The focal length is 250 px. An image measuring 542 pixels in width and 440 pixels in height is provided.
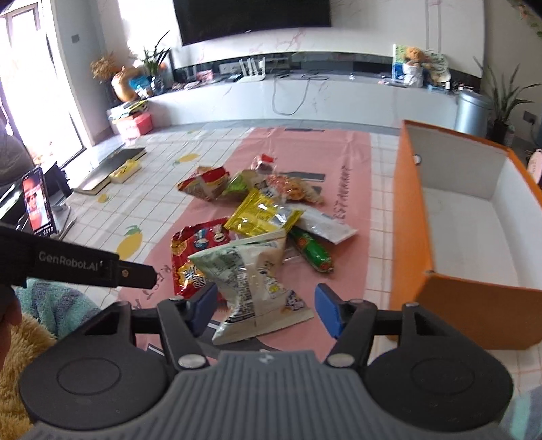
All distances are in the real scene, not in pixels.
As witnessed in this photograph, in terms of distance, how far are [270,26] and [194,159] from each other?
154.6 cm

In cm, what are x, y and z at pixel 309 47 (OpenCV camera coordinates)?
(31.0, -133.3, 151.5)

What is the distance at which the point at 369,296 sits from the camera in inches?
10.31

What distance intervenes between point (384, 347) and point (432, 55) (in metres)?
1.955

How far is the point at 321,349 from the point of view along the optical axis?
22.7cm

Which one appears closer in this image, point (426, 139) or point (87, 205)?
point (426, 139)

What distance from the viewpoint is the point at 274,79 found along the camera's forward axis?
1.574 m

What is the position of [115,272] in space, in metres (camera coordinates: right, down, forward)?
(-0.080, 0.024, 0.116)

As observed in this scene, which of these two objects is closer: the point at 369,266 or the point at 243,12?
the point at 369,266

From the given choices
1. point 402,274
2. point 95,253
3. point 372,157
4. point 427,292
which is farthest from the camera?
point 372,157

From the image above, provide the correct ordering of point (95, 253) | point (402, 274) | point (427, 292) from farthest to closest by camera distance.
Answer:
point (402, 274) → point (427, 292) → point (95, 253)

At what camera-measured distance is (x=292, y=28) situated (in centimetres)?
143.2

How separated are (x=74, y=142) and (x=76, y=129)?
15.8 centimetres

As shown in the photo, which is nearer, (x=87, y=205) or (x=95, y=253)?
(x=95, y=253)

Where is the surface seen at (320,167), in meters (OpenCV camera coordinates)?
(0.100, -0.113, 0.458)

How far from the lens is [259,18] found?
4.462 ft

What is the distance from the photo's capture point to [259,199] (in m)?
0.341

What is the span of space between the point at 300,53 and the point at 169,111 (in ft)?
3.935

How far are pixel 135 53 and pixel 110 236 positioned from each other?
244.0 cm

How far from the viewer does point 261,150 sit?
1.760 ft

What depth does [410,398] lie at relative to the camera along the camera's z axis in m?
0.040

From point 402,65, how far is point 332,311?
1.955 m

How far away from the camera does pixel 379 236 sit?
32.2 cm
